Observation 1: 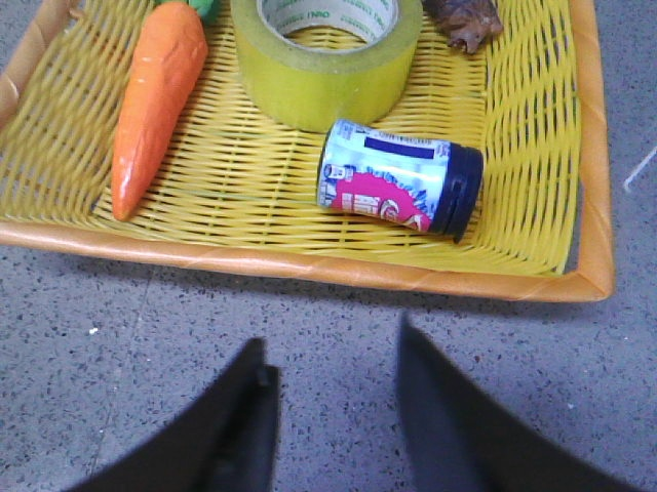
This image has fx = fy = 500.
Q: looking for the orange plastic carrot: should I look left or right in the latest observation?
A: Left.
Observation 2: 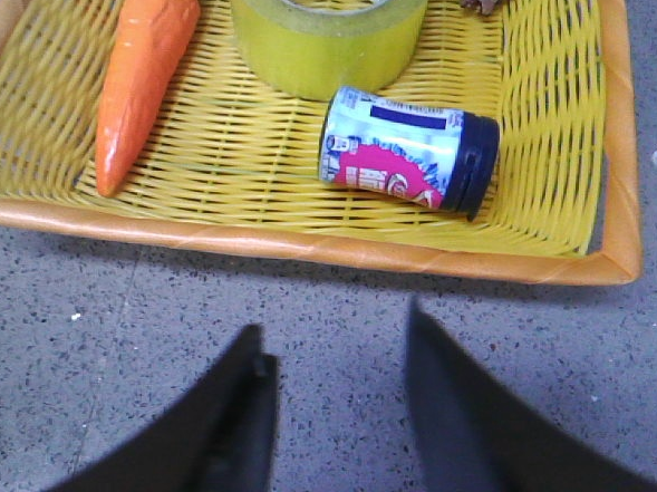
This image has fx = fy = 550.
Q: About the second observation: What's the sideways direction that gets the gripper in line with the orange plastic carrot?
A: Left.
